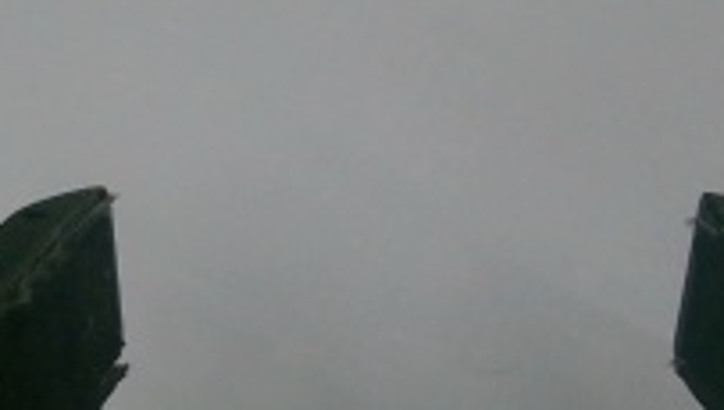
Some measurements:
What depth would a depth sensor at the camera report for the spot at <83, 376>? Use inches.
3.3
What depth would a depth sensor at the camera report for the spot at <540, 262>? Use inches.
6.6
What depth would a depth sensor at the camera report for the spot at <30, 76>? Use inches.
8.3
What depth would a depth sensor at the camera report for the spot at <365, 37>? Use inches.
8.6
